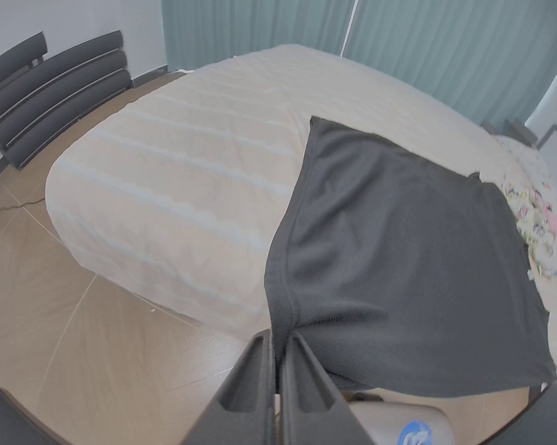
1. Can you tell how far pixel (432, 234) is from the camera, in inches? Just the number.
9.0
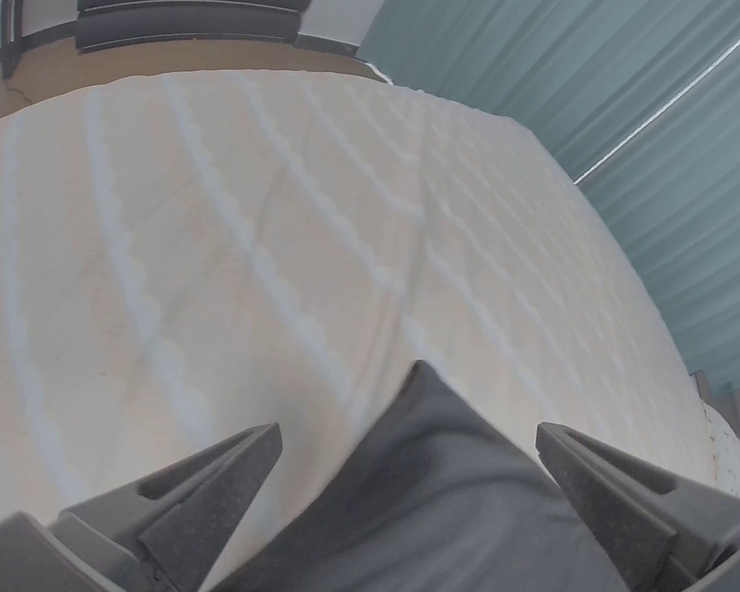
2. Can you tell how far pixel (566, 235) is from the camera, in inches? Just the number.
18.9
